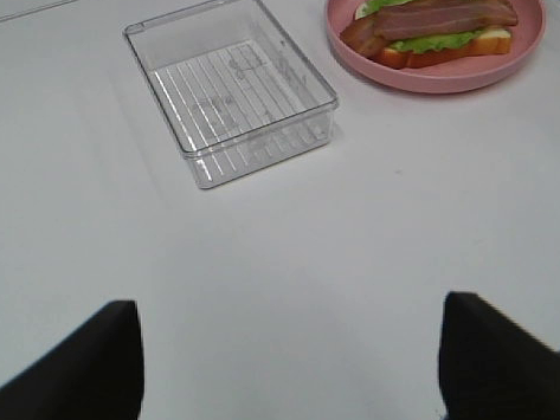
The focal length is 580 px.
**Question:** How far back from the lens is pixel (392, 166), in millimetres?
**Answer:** around 478 mm

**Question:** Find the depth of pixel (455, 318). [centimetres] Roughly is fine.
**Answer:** around 11 cm

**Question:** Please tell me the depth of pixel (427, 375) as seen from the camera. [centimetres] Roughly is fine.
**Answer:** around 37 cm

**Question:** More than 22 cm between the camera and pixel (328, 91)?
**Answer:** yep

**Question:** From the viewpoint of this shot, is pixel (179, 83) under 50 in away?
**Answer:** yep

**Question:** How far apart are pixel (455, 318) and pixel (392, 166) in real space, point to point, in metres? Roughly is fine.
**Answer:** around 0.38 m

